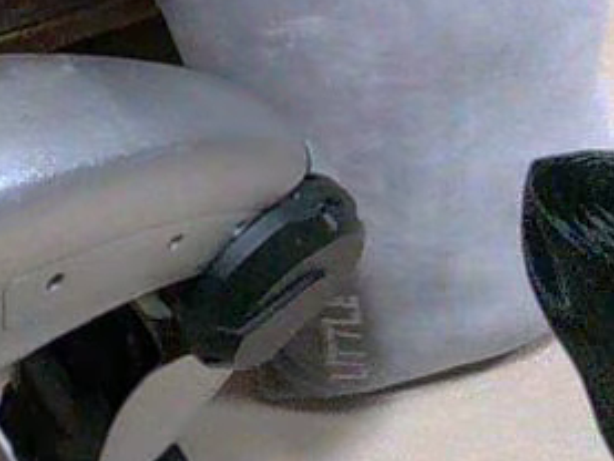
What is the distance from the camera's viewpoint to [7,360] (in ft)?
0.810

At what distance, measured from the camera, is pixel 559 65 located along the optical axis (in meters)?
0.424

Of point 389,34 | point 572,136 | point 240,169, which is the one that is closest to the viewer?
point 240,169

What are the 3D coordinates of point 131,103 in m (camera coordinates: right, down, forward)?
(-0.052, -0.037, 0.261)

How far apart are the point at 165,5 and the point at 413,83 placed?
0.376 feet

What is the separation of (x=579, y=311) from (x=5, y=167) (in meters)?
0.155

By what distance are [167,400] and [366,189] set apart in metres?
0.139

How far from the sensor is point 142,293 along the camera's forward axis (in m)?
0.293

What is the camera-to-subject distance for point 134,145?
0.251 m

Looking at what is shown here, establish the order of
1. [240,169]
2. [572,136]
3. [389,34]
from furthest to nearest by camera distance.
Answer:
[572,136] > [389,34] > [240,169]

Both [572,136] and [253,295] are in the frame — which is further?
[572,136]

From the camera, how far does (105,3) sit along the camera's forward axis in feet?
1.473

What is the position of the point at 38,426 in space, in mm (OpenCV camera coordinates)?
(-114, 83, 384)

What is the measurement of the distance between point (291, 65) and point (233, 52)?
0.084 ft

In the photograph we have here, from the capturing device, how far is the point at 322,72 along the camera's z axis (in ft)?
1.293

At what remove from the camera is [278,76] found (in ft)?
1.291

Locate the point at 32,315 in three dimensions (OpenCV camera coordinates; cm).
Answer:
(-7.5, 2.4, 24.3)

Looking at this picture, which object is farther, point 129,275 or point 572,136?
point 572,136

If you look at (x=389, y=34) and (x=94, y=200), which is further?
(x=389, y=34)

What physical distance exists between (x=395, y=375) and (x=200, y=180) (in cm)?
29.9

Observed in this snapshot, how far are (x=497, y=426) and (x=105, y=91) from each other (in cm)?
38.2

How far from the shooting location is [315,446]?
57.0 cm

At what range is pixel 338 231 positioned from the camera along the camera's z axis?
0.325 metres
